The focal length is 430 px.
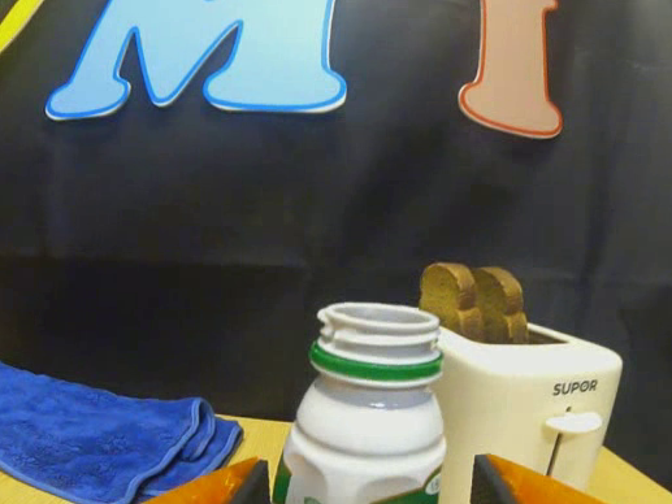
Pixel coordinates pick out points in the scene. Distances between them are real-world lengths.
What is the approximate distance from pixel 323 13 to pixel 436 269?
0.366 m

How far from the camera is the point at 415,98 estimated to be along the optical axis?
0.428m

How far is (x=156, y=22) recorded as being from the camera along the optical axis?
398 mm

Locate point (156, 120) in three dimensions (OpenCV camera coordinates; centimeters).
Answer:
(-19.7, -16.6, 40.3)

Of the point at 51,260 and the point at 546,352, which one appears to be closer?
the point at 546,352

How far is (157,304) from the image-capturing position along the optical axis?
0.414 metres

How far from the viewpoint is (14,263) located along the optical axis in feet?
1.303

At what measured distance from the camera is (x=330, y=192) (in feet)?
1.386

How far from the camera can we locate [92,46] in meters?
0.389

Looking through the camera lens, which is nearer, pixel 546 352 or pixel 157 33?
pixel 546 352

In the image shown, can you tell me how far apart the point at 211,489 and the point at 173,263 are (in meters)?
0.336

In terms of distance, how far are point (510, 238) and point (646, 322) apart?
24.0 cm

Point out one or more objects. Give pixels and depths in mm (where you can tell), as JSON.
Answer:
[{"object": "white toaster", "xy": [529, 421], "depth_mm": 190}, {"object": "white water bottle", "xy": [359, 492]}, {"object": "folded blue towel", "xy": [74, 434], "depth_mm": 273}]

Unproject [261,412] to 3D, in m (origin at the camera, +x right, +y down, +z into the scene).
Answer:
(-0.087, 0.204, 0.431)

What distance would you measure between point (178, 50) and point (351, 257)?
340 millimetres

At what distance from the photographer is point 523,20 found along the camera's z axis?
441 mm

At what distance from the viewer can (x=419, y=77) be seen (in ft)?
1.403
